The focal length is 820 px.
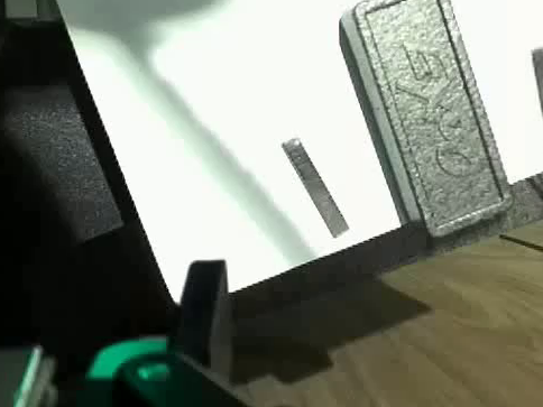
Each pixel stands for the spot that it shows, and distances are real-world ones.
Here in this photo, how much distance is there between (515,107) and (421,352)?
47.1cm

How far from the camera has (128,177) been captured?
430mm

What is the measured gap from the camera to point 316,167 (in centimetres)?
43.7

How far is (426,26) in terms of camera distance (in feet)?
1.414

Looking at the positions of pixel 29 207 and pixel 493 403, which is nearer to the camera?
pixel 29 207

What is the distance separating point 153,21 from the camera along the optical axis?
0.423 metres

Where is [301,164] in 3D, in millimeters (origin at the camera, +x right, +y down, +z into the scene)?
(16, -21, 436)

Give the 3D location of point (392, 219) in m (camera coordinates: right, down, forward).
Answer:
(0.065, 0.008, 0.441)

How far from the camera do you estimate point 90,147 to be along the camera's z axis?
1.506 ft

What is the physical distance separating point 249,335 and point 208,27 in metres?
0.784

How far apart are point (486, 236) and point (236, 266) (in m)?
0.890

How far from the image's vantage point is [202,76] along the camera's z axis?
1.404 feet

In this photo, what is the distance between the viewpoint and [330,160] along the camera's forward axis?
43.8 centimetres

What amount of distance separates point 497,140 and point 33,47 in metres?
0.258

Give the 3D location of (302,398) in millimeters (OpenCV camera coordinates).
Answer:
(32, 203, 856)

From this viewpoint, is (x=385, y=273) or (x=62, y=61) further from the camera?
(x=385, y=273)

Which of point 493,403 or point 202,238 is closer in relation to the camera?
point 202,238

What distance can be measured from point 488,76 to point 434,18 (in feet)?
0.144

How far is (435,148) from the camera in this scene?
43.3 cm

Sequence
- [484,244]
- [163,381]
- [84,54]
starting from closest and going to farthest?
[163,381] < [84,54] < [484,244]

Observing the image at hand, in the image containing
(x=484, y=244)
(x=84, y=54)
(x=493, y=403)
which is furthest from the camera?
(x=484, y=244)

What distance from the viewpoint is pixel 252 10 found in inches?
16.83

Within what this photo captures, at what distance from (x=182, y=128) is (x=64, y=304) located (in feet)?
2.442
